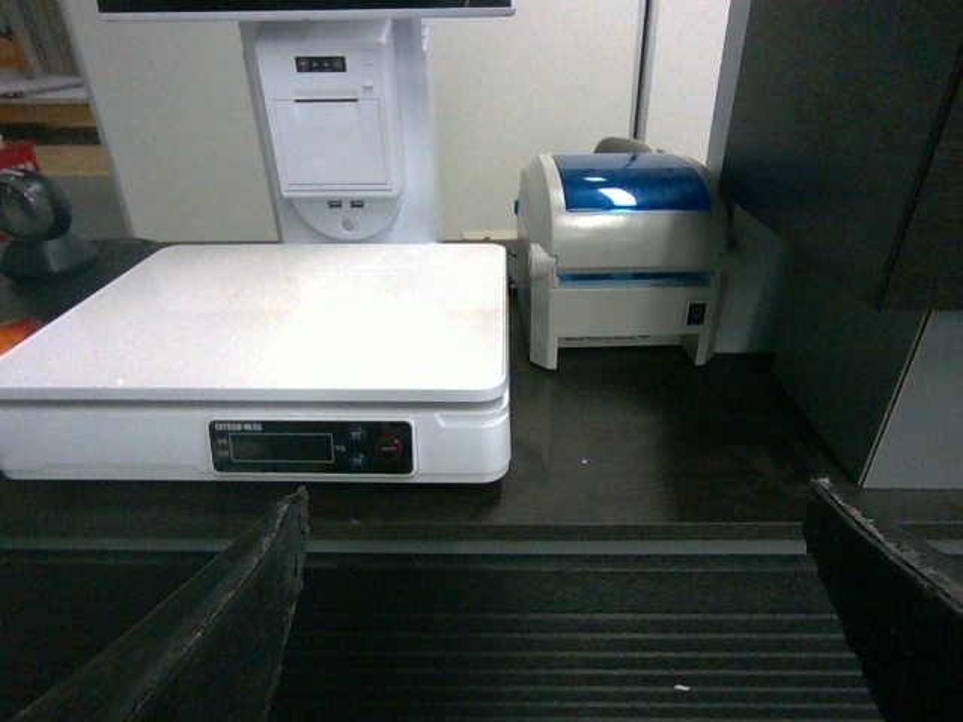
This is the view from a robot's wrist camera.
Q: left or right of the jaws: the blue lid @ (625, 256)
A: right
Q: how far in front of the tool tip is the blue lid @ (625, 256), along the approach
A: 41.9 centimetres
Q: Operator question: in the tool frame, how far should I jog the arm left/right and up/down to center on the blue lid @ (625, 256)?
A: 9.4 centimetres to the right, then 10.1 centimetres down
